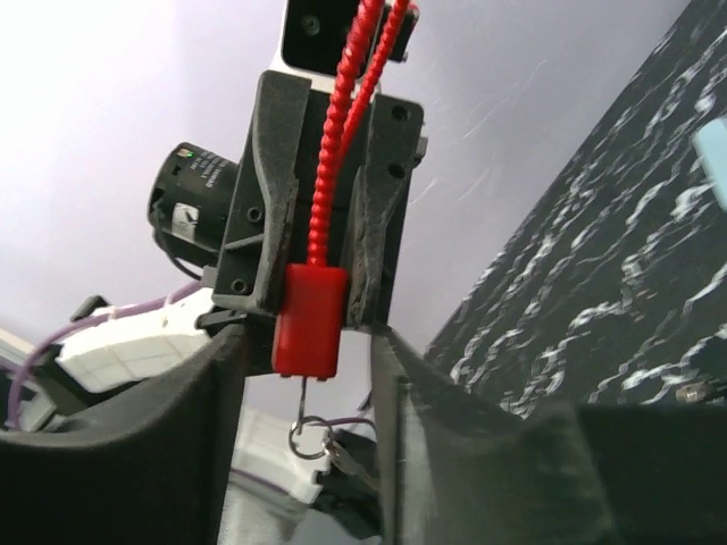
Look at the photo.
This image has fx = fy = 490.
Input: Does pixel [199, 253] fall at a range of less than 400 millimetres from the camera?
Output: yes
Input: Tell me whether pixel [690, 299] is closer to the camera than pixel [82, 127].
Output: yes
Input: Between pixel [278, 94] and pixel [15, 265], which is further from where the shot was taken?
Output: pixel [15, 265]
Input: Please determine how far apart pixel [199, 253] and pixel [690, 299] are. No need to be exact.
Output: 402 millimetres
Input: Measure how far pixel [15, 265] and pixel [653, 184] are from each other. No need to be exact.
Output: 863 millimetres
Input: If you measured straight from pixel [559, 92] to pixel [278, 94] with a ruler, what would you get? No need to be exact.
Output: 682 millimetres
Input: Am I right that pixel [653, 184] is closer to the camera than pixel [559, 92], or not?
Output: yes
